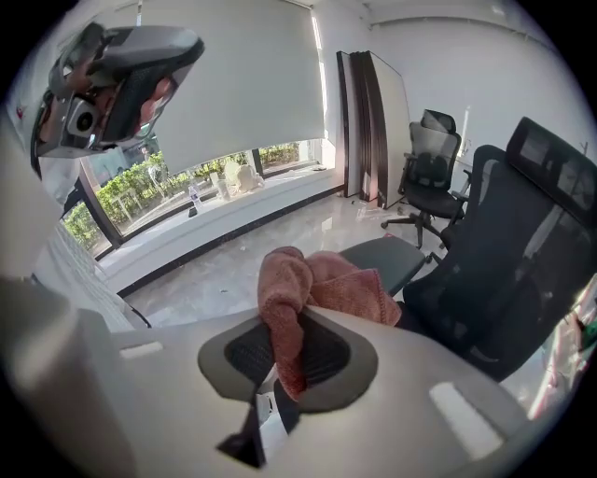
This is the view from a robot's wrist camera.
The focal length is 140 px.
Using depth, how far is pixel (237, 158) from pixel (402, 142)?
A: 2.08 metres
B: 0.95 metres
C: 0.20 metres
D: 0.43 metres

A

Pixel (237, 158) is how far from the camera?
A: 2.91 metres
B: 1.50 metres
C: 0.78 metres
D: 0.40 metres

B

What depth does the camera see pixel (402, 142) at?
A: 0.65 metres
B: 1.34 metres

B

What's the distance to pixel (186, 193) from the camera position?
A: 1.22 metres
B: 1.76 metres
C: 0.59 metres
D: 0.85 metres

A

Camera distance of pixel (242, 157)?
A: 6.00 metres
B: 0.74 metres
C: 1.49 metres
D: 2.99 metres

C

depth from camera for pixel (344, 238)
A: 1.25 metres
B: 0.71 metres
C: 0.41 metres

A

What distance is pixel (288, 228) from the camera at?
A: 0.93 metres
B: 2.24 metres
C: 3.47 metres
D: 1.44 metres

D

